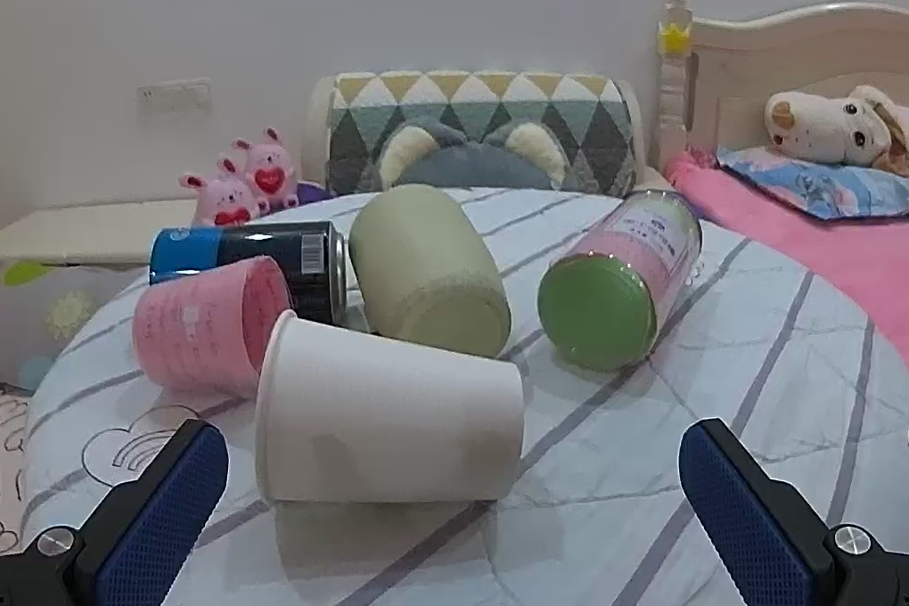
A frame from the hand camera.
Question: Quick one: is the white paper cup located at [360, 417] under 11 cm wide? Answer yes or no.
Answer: Yes

